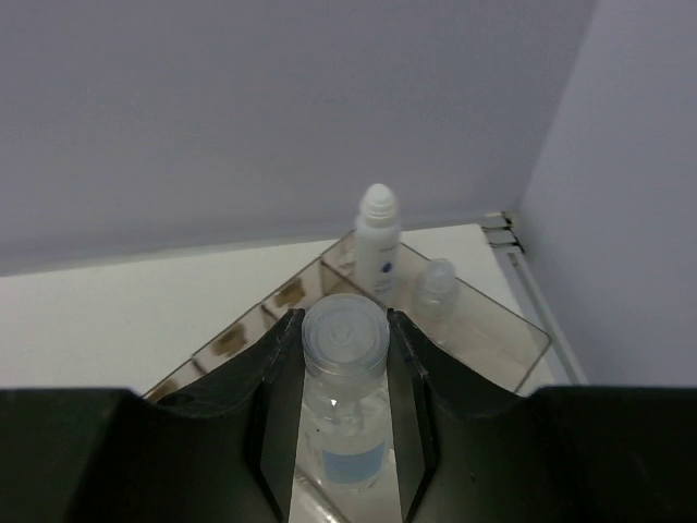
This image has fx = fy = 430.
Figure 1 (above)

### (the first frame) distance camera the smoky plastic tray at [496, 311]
~0.407m

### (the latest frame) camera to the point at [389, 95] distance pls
~0.446m

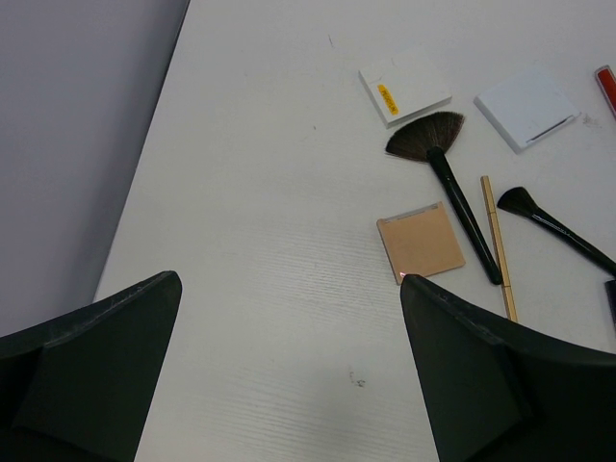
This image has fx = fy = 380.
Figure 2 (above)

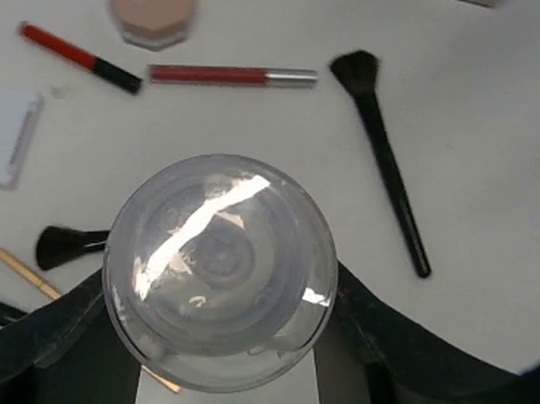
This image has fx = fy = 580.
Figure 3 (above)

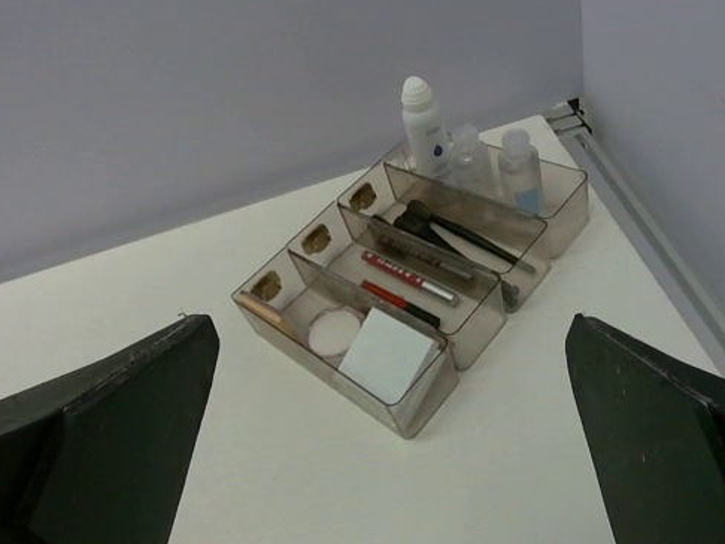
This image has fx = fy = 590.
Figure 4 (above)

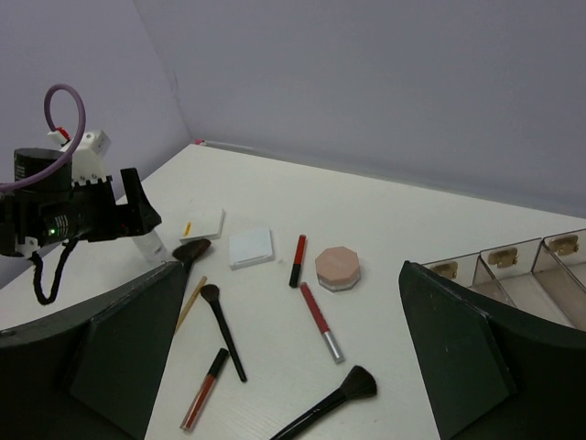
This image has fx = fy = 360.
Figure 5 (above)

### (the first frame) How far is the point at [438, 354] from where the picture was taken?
~0.097m

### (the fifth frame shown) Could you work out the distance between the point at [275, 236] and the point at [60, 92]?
~0.524m

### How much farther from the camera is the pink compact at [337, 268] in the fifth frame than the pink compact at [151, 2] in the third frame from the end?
0.087m

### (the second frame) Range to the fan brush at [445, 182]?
~0.374m

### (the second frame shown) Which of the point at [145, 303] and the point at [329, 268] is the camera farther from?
the point at [329, 268]

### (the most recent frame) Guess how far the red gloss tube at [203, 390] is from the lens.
~0.440m

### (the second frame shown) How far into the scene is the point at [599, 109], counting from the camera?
~0.386m

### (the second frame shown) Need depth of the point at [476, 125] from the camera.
~0.396m

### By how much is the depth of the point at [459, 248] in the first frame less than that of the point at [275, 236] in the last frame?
0.093m

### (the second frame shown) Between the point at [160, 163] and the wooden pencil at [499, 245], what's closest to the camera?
the wooden pencil at [499, 245]

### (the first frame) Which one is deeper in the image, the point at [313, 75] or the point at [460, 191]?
the point at [460, 191]

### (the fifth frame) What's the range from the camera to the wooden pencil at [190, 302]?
~0.557m

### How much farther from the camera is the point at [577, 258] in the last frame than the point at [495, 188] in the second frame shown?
0.089m

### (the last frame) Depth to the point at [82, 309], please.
~0.093m

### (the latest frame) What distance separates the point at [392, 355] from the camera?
~0.436m

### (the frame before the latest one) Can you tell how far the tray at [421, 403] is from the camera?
~0.494m

